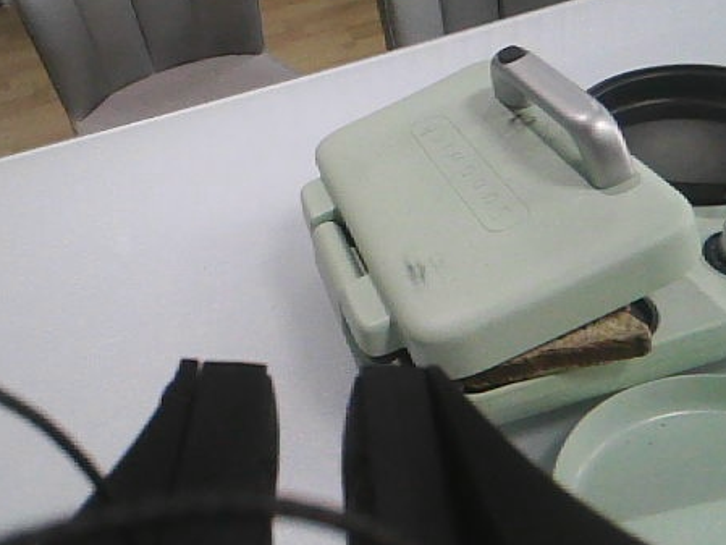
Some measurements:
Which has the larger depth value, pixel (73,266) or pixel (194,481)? Pixel (73,266).
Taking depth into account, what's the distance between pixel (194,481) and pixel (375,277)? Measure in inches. Approx. 14.9 inches.
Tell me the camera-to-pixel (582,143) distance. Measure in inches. Approx. 17.2 inches.
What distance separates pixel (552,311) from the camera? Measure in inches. Approx. 16.2 inches.
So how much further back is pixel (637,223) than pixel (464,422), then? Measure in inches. Approx. 12.6 inches.
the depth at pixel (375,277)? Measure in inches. Approx. 18.3 inches.
